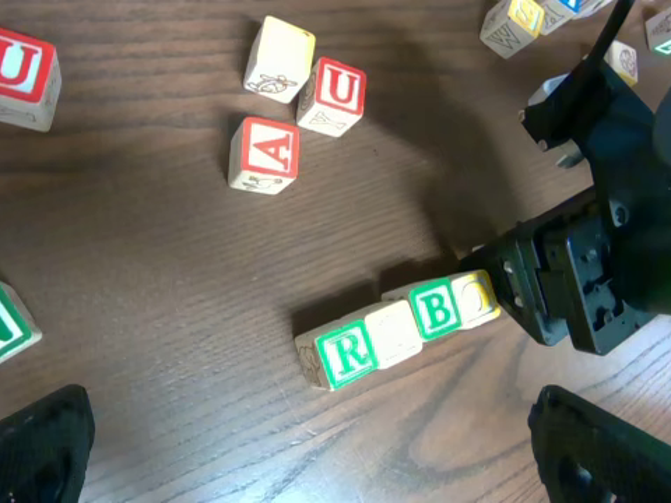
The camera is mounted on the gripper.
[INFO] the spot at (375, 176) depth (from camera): 30 cm
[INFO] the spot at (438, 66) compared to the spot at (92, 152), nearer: The spot at (92, 152)
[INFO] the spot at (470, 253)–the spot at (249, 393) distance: 18 cm
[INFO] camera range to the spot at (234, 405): 23 cm
